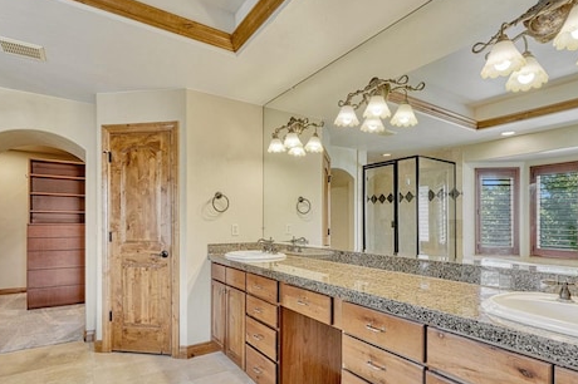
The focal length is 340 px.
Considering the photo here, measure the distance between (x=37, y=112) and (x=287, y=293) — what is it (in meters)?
2.96

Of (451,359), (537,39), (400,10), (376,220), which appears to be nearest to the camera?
(451,359)

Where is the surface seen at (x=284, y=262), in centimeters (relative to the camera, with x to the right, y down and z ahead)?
(-2, 53, 251)

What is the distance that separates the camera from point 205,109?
318 cm

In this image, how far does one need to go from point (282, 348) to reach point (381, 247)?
2.95 feet

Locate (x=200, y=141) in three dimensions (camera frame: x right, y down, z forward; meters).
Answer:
(-0.78, -0.45, 3.14)

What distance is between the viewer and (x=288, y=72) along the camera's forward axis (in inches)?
106

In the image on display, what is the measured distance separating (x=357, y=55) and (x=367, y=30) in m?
0.28

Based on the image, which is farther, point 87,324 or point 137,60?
point 87,324

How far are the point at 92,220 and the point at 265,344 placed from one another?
2249mm

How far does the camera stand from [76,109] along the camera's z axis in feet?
11.3

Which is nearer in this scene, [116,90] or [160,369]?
[160,369]

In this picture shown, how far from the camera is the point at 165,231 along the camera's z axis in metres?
3.09

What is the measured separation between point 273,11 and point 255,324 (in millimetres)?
1922

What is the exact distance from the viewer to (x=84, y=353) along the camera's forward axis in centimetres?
306

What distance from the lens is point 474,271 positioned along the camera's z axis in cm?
163

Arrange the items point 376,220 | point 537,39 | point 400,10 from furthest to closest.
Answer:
point 376,220 → point 400,10 → point 537,39

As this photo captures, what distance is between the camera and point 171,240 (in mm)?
3068

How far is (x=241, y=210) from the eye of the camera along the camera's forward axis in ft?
10.9

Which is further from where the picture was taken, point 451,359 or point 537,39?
point 537,39

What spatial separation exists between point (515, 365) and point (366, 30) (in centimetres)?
187

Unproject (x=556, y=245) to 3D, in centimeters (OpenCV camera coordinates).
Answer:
(118, 24, 142)

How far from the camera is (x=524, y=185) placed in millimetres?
1583
